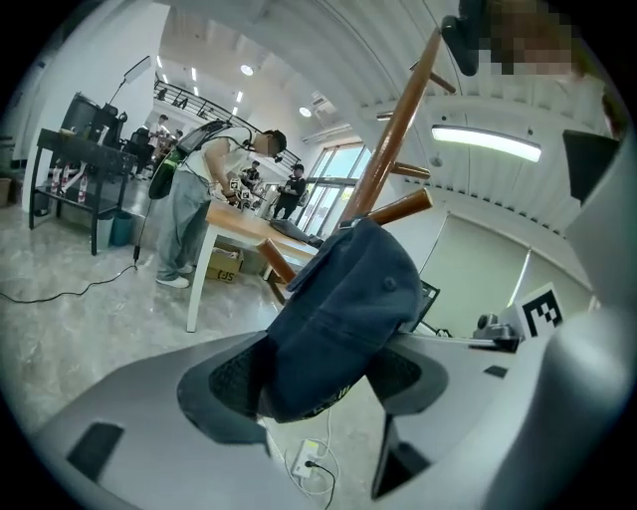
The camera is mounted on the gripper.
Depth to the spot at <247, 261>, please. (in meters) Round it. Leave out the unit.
1.9

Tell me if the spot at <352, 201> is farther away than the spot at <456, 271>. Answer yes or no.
No

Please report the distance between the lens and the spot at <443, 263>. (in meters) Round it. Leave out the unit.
2.4

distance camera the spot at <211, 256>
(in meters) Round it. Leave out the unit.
1.3

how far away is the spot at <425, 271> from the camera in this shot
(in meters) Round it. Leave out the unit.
2.6

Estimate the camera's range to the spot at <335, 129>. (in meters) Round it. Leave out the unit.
4.7

